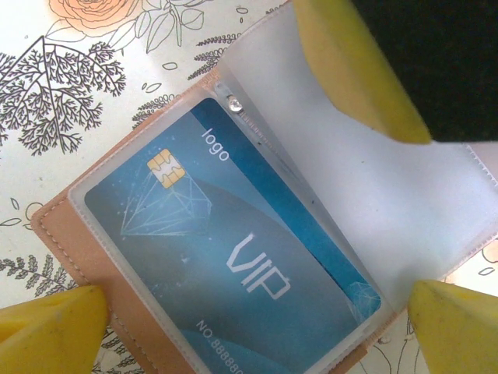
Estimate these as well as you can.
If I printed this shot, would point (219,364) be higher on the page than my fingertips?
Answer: No.
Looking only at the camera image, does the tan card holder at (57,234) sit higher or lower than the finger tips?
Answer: Higher.
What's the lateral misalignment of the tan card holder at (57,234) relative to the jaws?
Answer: 66 millimetres to the left.
